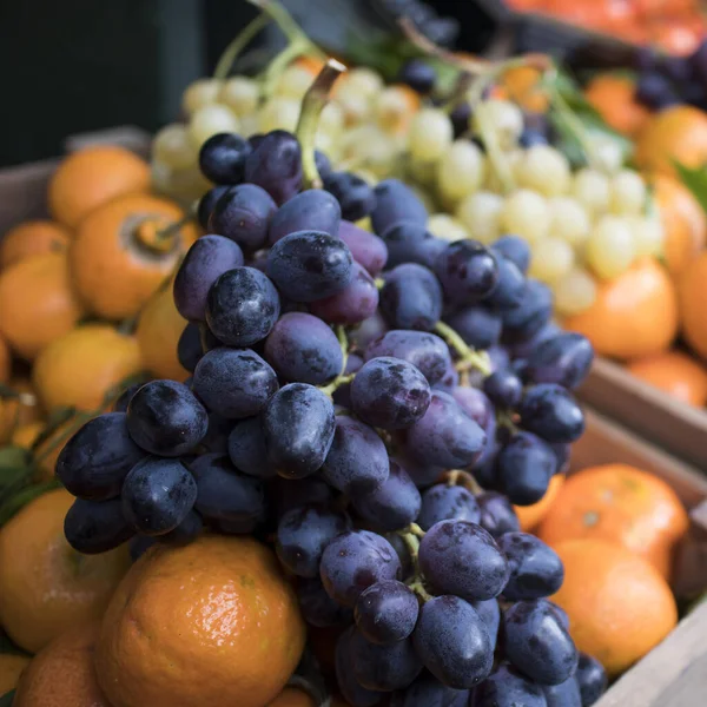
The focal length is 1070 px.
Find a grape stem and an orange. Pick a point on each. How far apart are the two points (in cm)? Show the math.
Grape stem: pixel (312, 119), depth ≈ 34.5 cm
Orange: pixel (619, 513), depth ≈ 40.2 cm
Offset across the image ≈ 17.7 cm
Depth offset = 40.2 - 34.5 = 5.7 cm
Distance = sqrt(offset across the image^2 + depth offset^2) = sqrt(17.7^2 + 5.7^2) = 18.6 cm
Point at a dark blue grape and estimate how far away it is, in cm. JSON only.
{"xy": [298, 429], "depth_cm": 27.5}
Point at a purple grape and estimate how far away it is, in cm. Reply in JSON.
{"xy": [453, 642], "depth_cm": 27.3}
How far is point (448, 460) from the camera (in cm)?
30.1
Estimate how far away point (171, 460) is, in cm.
28.9
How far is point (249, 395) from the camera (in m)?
0.285
